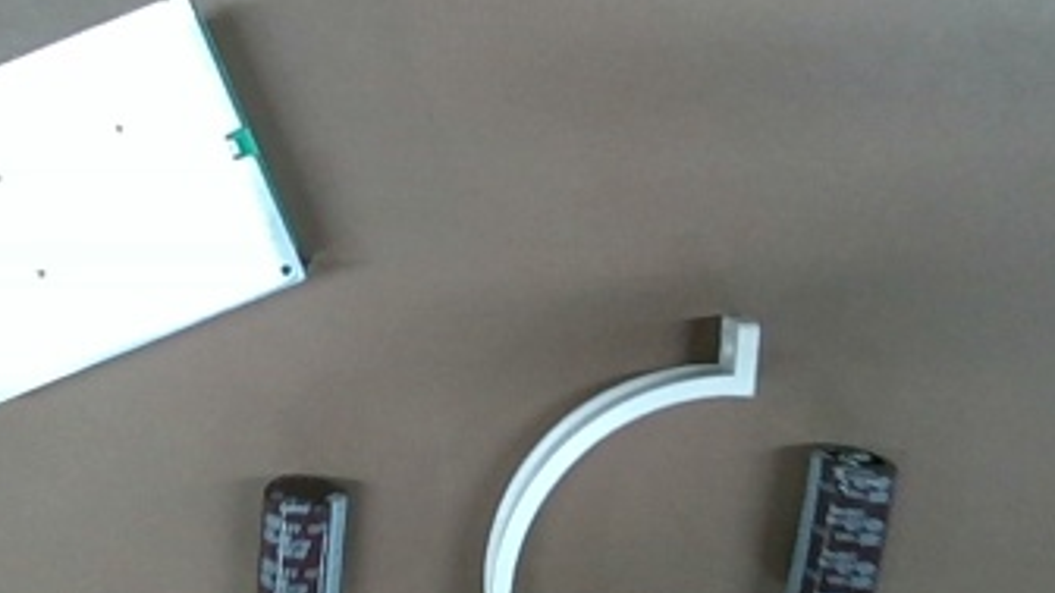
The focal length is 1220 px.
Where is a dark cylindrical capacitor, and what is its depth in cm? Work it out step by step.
Pixel: (302, 519)
Edges: (262, 549), (344, 555)
Size in the image = sqrt((344 - 262)**2 + (555 - 549)**2) = 82 px
Real size ~ 2.8 cm
Depth = focal length * real size / size in the image = 1220 * 2.8 / 82 = 41.7 cm
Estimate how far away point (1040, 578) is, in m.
0.47
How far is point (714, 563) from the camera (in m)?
0.46
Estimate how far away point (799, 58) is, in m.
0.43
